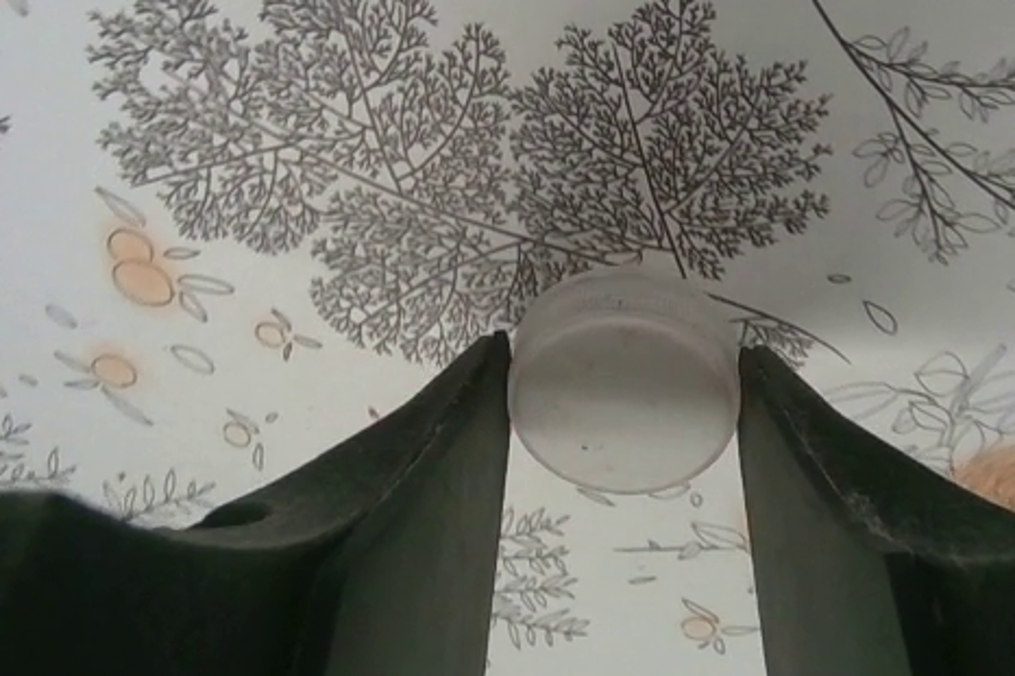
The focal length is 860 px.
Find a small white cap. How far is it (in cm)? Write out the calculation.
Pixel: (626, 380)
Edges: (624, 267), (624, 493)
Size in the image = 493 − 267 = 226 px
Real size ≈ 3.9 cm
Depth = focal length × real size ÷ size in the image = 860 × 3.9 ÷ 226 = 14.8 cm
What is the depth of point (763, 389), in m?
0.121
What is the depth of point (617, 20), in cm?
13.0
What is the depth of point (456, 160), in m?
0.142
